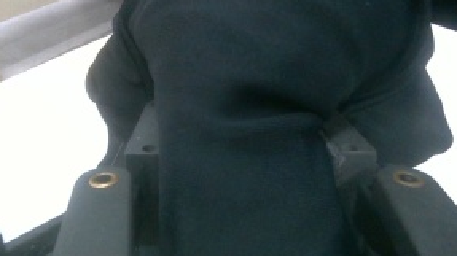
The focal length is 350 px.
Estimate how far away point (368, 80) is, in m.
0.089
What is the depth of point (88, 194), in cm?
6.7
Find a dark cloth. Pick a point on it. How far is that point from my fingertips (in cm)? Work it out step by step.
Where the fingertips would meet: at (231, 124), depth ≈ 11.4 cm
Dark cloth: at (271, 37), depth ≈ 7.6 cm
Ahead = object depth − fingertip depth = 7.6 − 11.4 = -3.8 cm
Right of the fingertips ≈ 0.6 cm
Down from the fingertips ≈ -2.2 cm
Straight-line distance = √(ahead² + right² + down²) = √((-3.8)² + 0.6² + (-2.2)²) = 4.4 cm
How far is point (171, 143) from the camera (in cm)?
7.7
